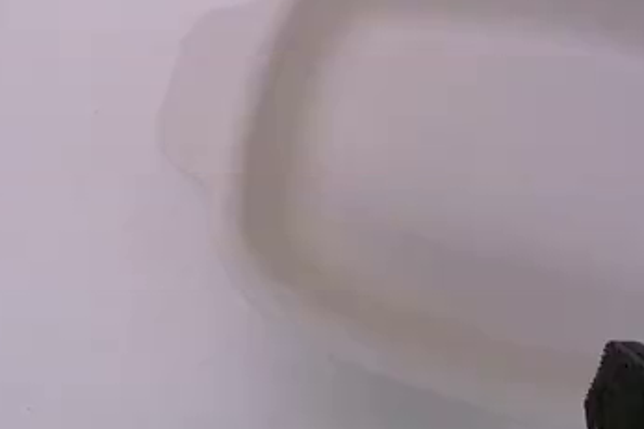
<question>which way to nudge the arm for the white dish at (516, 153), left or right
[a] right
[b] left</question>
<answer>a</answer>
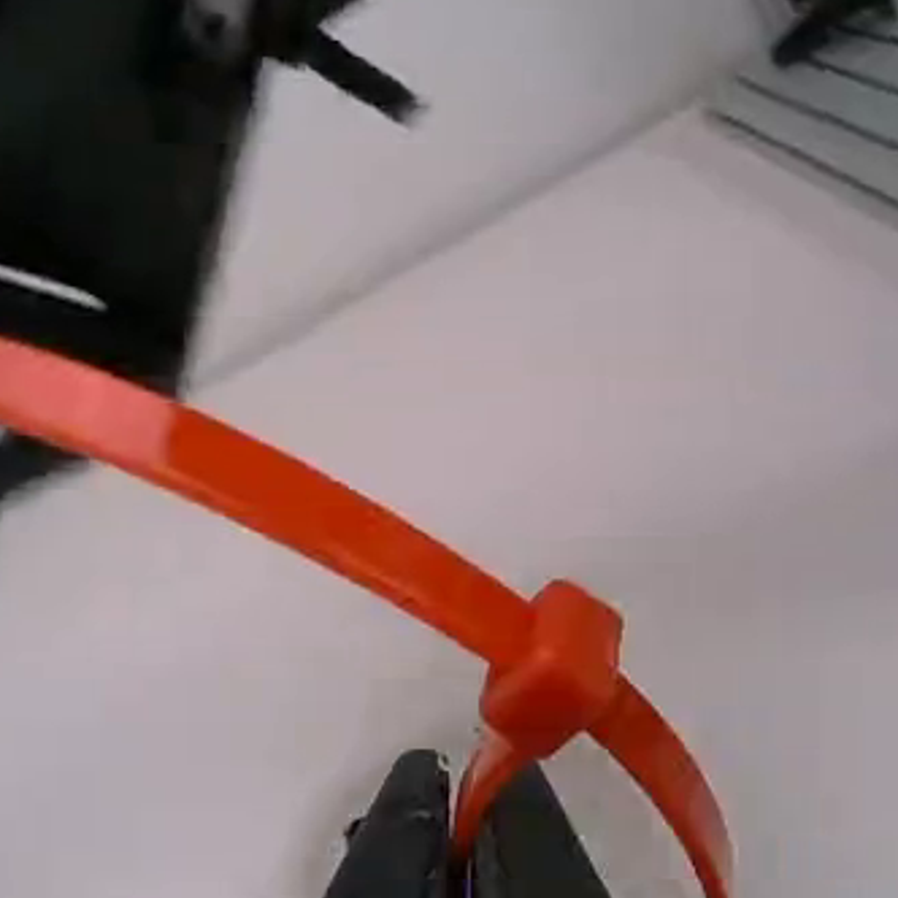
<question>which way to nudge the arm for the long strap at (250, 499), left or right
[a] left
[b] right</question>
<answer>a</answer>
